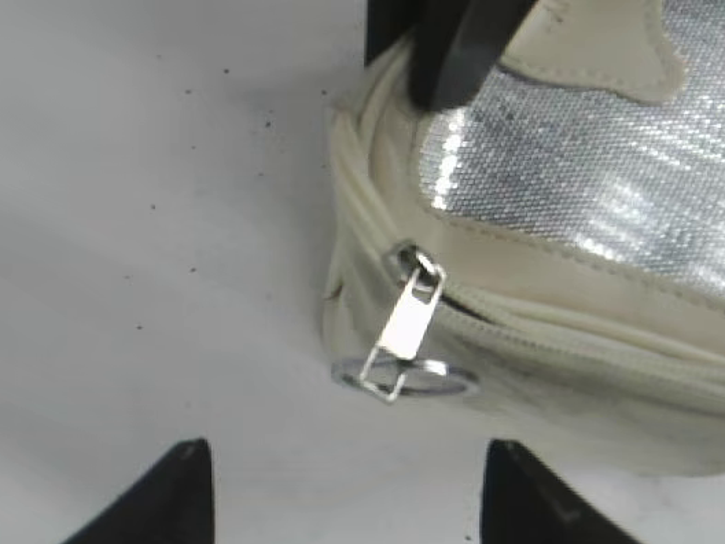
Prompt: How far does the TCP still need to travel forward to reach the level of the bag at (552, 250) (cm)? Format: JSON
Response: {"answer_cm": 3.8}

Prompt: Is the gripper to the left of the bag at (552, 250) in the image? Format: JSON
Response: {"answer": true}

